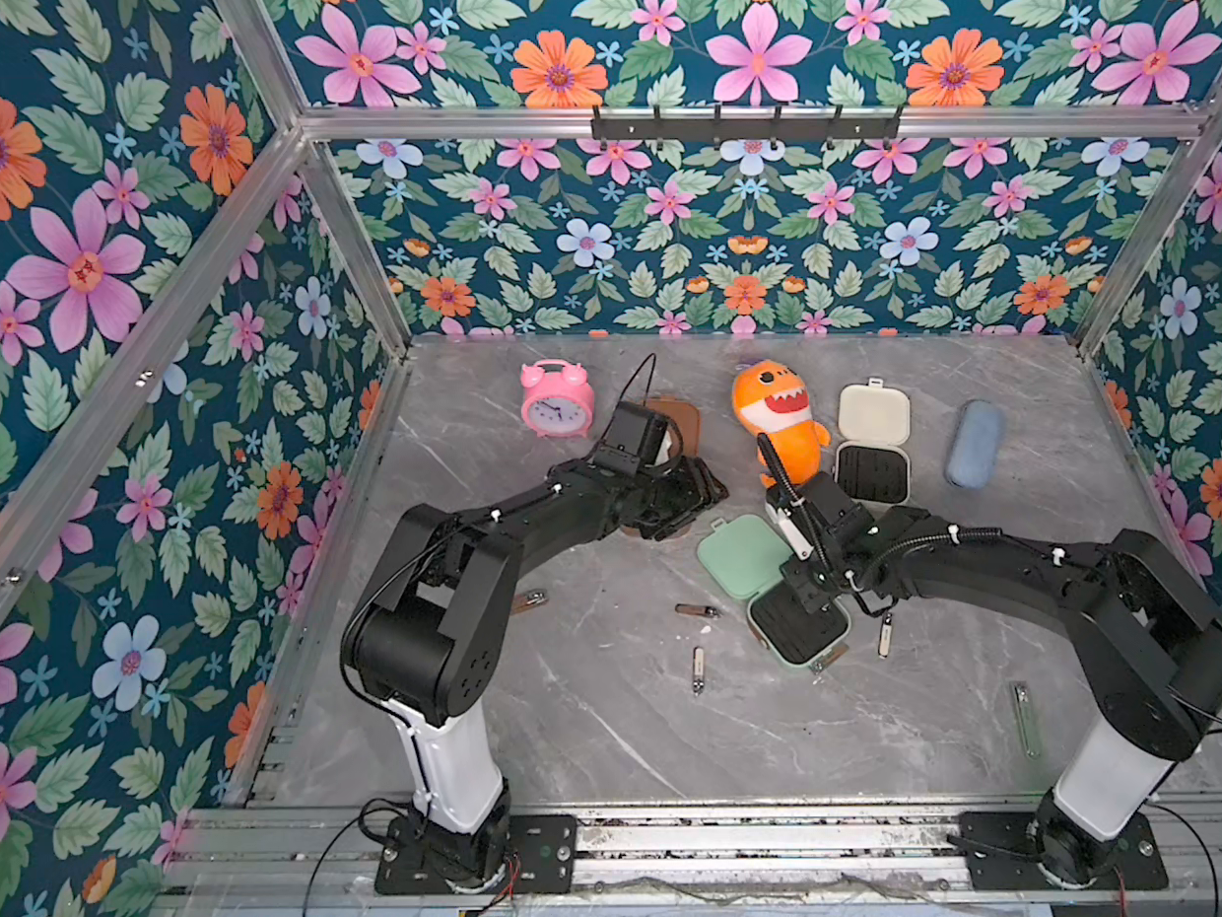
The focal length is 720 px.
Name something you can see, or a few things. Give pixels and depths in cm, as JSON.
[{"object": "cream open clipper case", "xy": [873, 417], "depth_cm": 111.3}, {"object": "green nail file", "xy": [1025, 712], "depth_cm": 83.7}, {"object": "blue closed case", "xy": [979, 429], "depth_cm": 108.8}]
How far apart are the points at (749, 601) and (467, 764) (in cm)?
41.2
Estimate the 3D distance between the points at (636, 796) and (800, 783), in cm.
18.3
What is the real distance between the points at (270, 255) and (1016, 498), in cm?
106.2
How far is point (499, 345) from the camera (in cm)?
124.7
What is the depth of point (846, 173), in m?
1.028
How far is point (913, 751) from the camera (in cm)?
82.4
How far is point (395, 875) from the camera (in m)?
0.739
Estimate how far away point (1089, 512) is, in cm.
102.1
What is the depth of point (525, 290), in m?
1.190
